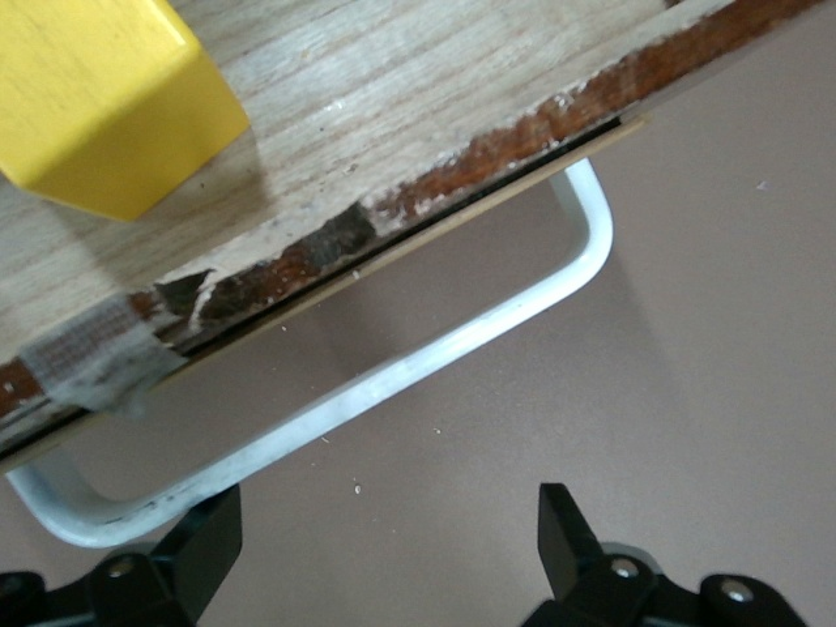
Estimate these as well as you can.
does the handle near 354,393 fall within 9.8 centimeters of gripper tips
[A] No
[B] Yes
[B] Yes
